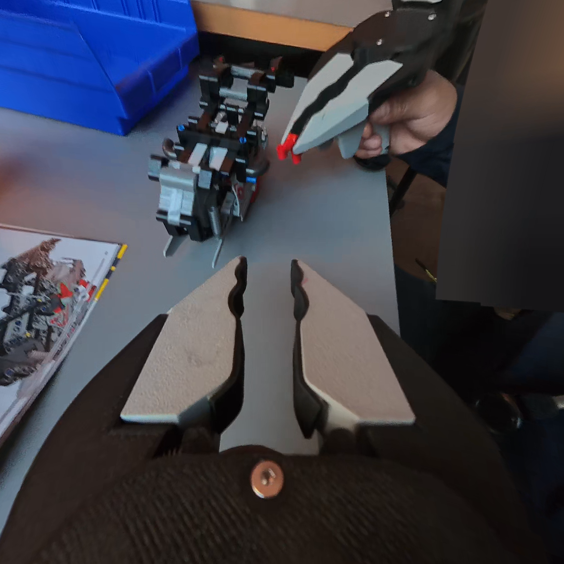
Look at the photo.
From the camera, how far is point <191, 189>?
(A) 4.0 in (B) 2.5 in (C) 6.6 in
C

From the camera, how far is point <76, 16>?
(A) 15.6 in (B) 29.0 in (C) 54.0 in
A

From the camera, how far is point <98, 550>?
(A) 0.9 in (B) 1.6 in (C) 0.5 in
B

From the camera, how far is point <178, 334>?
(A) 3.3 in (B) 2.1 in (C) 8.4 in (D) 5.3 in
A

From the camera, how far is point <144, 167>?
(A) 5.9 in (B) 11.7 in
B

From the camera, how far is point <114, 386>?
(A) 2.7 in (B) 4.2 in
A

